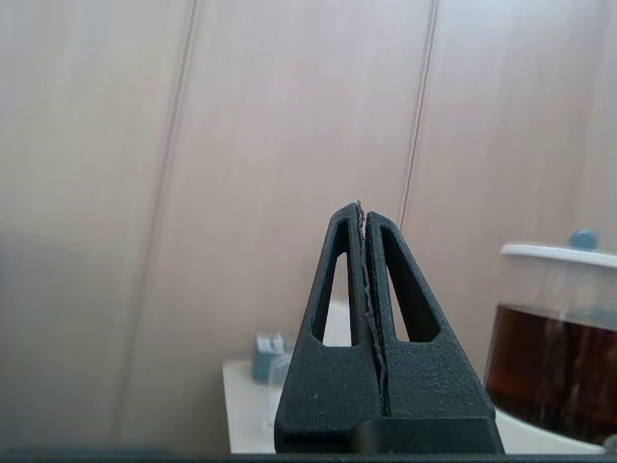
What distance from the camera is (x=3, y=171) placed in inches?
47.63

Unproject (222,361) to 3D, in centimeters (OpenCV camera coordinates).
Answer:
(-28.8, 43.3, 140.1)

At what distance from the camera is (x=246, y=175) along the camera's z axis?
1409 millimetres

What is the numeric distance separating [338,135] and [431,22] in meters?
0.580

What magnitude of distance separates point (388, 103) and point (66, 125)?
1062 millimetres

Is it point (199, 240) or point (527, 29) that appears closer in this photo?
point (199, 240)

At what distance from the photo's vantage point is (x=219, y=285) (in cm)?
138.8

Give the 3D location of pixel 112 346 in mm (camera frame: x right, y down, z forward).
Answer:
(-615, 360, 1319)

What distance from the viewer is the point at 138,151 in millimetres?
1318

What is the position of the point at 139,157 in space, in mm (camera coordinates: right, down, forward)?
(-527, -231, 1319)

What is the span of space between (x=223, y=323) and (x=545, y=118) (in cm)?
145.2

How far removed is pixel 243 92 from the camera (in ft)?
4.595

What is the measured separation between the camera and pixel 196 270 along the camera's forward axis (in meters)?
1.369

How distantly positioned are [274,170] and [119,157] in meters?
0.484

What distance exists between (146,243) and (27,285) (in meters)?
0.352

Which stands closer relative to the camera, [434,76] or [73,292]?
[73,292]

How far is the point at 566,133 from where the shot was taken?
161.6cm

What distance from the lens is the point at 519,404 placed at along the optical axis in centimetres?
51.0

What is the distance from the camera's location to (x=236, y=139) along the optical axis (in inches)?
55.01

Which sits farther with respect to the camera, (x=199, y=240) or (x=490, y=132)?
(x=490, y=132)

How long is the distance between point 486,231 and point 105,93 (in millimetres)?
1422
